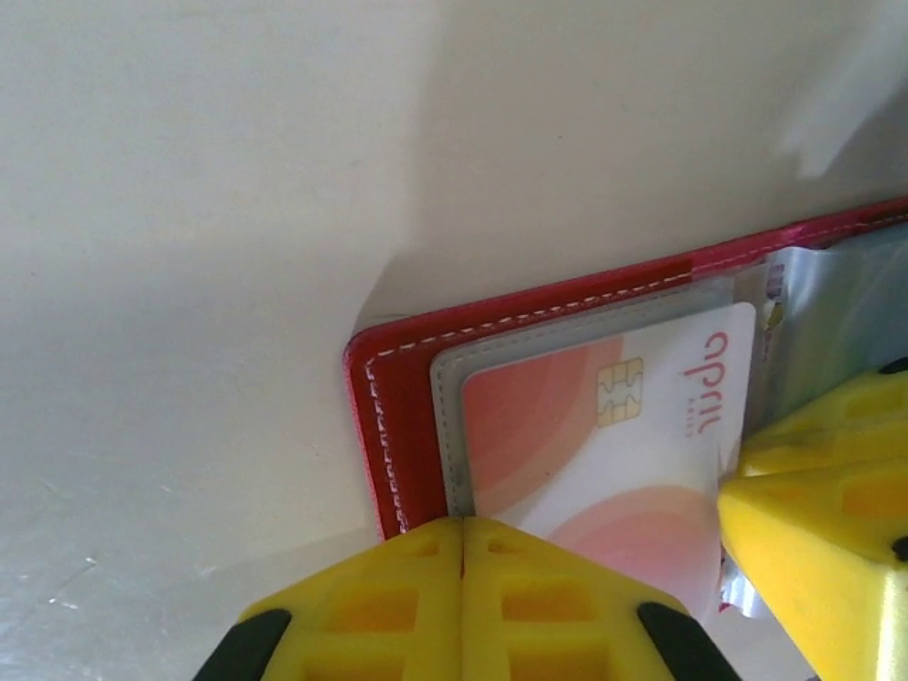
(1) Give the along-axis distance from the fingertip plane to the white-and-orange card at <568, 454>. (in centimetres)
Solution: 0.8
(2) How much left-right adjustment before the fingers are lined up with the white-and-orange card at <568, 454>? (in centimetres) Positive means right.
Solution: +1.8
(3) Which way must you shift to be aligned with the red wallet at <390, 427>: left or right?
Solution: left
